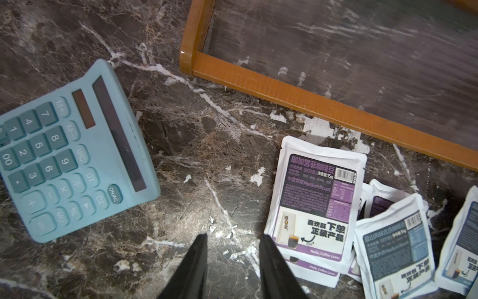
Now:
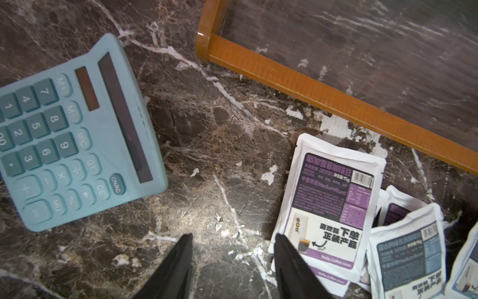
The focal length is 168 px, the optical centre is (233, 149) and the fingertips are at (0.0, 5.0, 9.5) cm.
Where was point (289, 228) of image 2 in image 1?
[278, 226]
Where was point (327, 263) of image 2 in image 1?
[317, 257]
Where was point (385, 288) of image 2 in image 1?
[374, 278]
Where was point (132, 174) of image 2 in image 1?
[128, 183]
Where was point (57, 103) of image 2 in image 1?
[57, 123]
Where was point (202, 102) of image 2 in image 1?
[191, 113]
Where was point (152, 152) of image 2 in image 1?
[145, 163]
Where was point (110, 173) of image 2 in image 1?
[107, 184]
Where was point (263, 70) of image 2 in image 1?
[244, 81]
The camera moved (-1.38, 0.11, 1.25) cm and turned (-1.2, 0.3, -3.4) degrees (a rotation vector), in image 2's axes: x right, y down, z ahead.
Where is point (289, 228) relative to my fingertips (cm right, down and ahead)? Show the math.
Match in image 1: (278, 226)
Lens distortion: small
With the camera's turn undone = (278, 226) rotated by (1.2, -0.3, 3.4) degrees = (272, 224)
Shift in x = 272 − 289 = -17 px
Pixels from centre = 272 − 233 = 39 px
Depth = (focal length × move right − pixels from centre × move ahead) ÷ shift = (168 × (-1.38) − 39 × 1.25) ÷ (-17) = (-231.84 − 48.75) ÷ (-17) = -280.59 ÷ (-17) = 16.5 cm
Right of the camera ≈ 5.6 cm
Down from the camera ≈ 7.3 cm
Offset = (right, down, depth) − fingertips = (5.6, 7.3, 16.5) − (0.0, 5.0, 9.5) = (5.6, 2.3, 7.0) cm
Is that point where the fingertips would close? no
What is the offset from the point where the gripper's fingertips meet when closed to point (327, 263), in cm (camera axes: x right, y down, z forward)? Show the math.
Match in image 1: (317, 257)
Lens distortion: small
With the camera's turn undone = (317, 257) rotated by (1.2, -0.3, 3.4) degrees = (308, 256)
Shift in x = 308 − 327 = -19 px
Pixels from centre = 308 − 233 = 75 px
Depth = (focal length × move right − pixels from centre × move ahead) ÷ shift = (168 × (-1.38) − 75 × 1.25) ÷ (-19) = (-231.84 − 93.75) ÷ (-19) = -325.59 ÷ (-19) = 17.1 cm
Right of the camera ≈ 9.6 cm
Down from the camera ≈ 10.9 cm
Offset = (right, down, depth) − fingertips = (9.6, 10.9, 17.1) − (0.0, 5.0, 9.5) = (9.6, 5.9, 7.6) cm
Is that point where the fingertips would close? no
